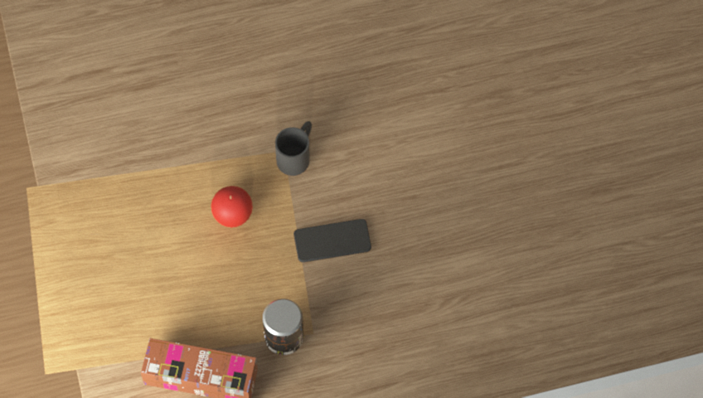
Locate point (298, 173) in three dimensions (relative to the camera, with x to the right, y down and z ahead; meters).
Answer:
(-0.104, -0.050, 3.805)

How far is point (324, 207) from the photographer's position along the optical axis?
3.780 metres

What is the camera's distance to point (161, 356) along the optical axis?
358.0 centimetres

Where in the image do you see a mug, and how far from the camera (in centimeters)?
(293,149), 382.8 centimeters

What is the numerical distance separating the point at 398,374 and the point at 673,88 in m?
0.827

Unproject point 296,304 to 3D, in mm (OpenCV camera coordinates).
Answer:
(-102, 196, 3578)

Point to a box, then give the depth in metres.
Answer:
(198,370), 3.569 metres

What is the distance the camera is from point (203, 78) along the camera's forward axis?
389.9 centimetres

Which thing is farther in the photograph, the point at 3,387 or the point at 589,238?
the point at 3,387

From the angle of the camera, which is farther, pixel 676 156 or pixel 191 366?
pixel 676 156

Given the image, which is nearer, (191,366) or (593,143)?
(191,366)

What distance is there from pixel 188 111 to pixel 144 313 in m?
0.437

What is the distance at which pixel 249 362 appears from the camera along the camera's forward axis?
140.75 inches

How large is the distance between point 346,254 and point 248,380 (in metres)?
0.337

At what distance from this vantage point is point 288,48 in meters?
3.928

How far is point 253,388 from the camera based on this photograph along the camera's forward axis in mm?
3621

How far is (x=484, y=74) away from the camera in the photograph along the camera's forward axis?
3.905m

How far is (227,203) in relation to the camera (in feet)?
12.148

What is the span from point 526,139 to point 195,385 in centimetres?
83.2
